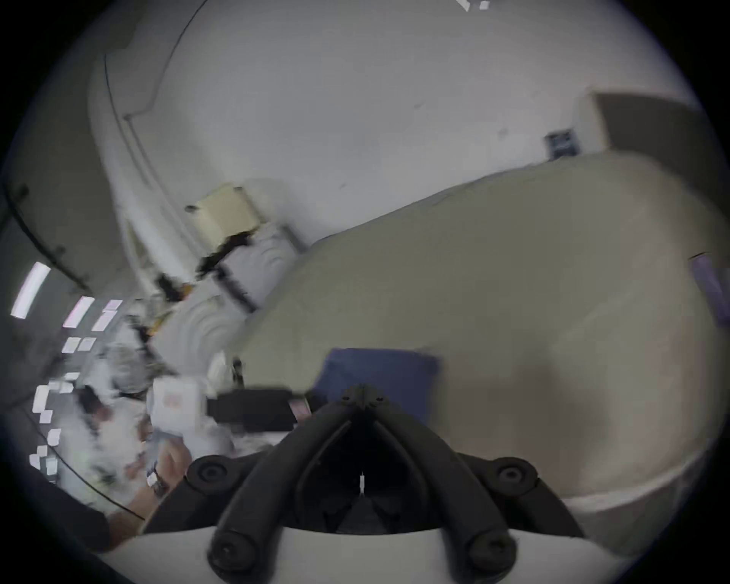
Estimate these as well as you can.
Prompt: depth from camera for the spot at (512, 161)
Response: 78.1 cm

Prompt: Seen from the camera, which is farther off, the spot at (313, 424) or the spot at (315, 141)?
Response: The spot at (315, 141)

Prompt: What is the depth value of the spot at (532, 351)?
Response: 23.4 cm

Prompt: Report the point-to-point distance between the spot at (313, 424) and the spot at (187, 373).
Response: 120.9 cm

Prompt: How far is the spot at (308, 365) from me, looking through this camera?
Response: 48.7 cm

